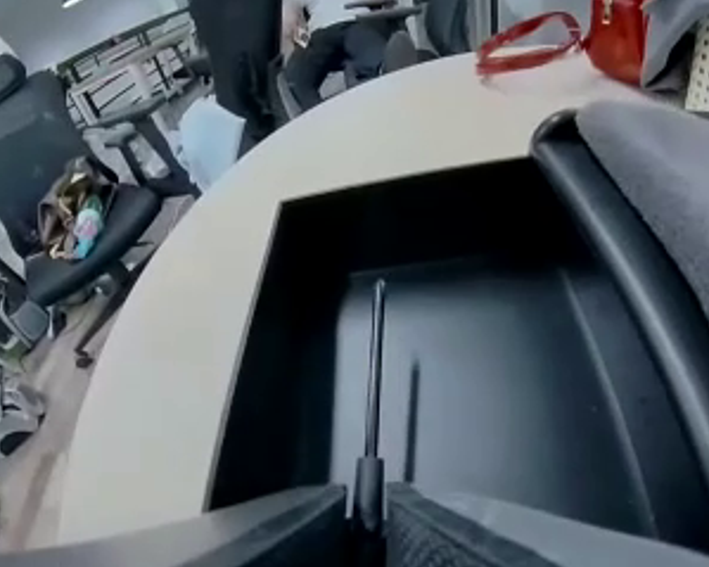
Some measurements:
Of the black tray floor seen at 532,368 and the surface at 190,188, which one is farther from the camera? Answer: the surface at 190,188
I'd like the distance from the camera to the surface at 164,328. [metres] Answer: 0.211 m
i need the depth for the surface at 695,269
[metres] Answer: 0.067 m
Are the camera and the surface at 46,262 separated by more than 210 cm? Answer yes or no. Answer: no
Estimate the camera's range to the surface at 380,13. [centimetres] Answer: 117.2 cm
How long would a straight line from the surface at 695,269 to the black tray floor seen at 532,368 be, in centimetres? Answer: 7.9 cm
